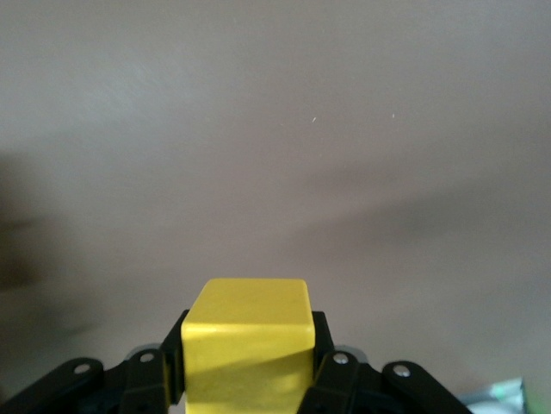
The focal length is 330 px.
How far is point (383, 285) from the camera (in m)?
0.476
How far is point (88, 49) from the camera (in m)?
0.386
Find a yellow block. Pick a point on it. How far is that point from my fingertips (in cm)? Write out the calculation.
Where the fingertips would meet: at (255, 329), depth ≈ 16.4 cm
Yellow block: at (250, 335), depth ≈ 12.6 cm
Forward = object depth - fingertip depth = 12.6 - 16.4 = -3.8 cm
Right of the fingertips ≈ 0.0 cm
Down from the fingertips ≈ -1.1 cm
Straight-line distance = √(forward² + right² + down²) = √((-3.8)² + 0.0² + (-1.1)²) = 4.0 cm
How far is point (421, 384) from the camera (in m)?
0.100
